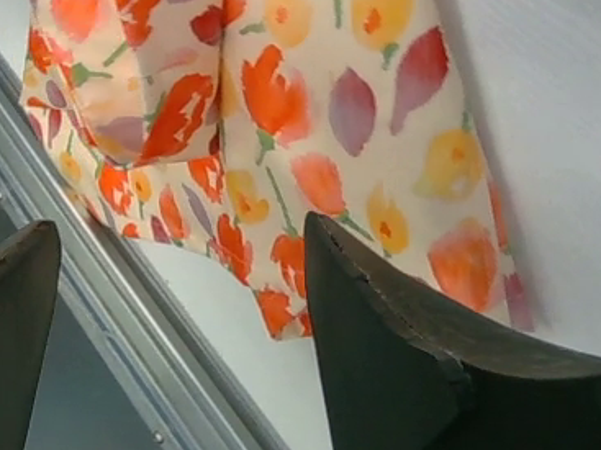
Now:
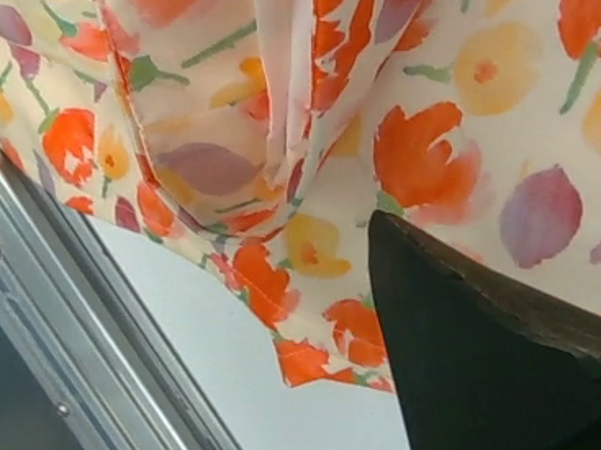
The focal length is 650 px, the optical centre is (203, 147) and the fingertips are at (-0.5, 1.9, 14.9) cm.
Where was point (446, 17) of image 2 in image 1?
out of view
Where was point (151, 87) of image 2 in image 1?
[87, 83]
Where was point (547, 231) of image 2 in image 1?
[359, 120]
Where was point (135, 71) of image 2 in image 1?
[74, 74]
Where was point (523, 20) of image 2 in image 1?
out of view
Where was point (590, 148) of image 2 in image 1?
[362, 46]
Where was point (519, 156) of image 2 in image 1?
[324, 69]
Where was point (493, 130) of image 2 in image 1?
[302, 55]
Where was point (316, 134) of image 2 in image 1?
[140, 66]
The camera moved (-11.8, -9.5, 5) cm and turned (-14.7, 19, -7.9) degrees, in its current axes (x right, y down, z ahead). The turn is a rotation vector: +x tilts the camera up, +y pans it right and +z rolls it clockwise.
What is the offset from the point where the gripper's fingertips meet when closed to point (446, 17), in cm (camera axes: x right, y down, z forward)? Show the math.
Same point in image 1: out of view, so can't triangulate
Depth ≈ 17.9 cm
Right of the camera = (x - centre x) × depth / focal length = (446 - 203) × 17.9 / 650 = 6.7 cm
Down from the camera = (y - centre y) × depth / focal length = (17 - 147) × 17.9 / 650 = -3.6 cm
Offset = (right, down, depth) - fingertips = (6.7, -3.6, 17.9) - (-0.5, 1.9, 14.9) = (7.2, -5.5, 3.0) cm
Between the fingers? no
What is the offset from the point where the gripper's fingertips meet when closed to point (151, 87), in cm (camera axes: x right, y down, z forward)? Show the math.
Same point in image 1: (87, 83)
Lens distortion: small
Corrected for the turn = (87, 83) rotated by (14.7, -19, 7.9) degrees = (-152, -151)
Disparity in x = -152 - 151 = -303 px
Pixels from centre = -152 - 203 = -355 px
Depth = (focal length × move right - pixels from centre × move ahead) / disparity = (650 × (-11.8) - (-355) × 5) / (-303) = (-7670 - (-1775)) / (-303) = -5895 / (-303) = 19.5 cm
Right of the camera = (x - centre x) × depth / focal length = (151 - 203) × 19.5 / 650 = -1.6 cm
Down from the camera = (y - centre y) × depth / focal length = (87 - 147) × 19.5 / 650 = -1.8 cm
Offset = (right, down, depth) - fingertips = (-1.6, -1.8, 19.5) - (-0.5, 1.9, 14.9) = (-1.1, -3.7, 4.6) cm
Between the fingers? no
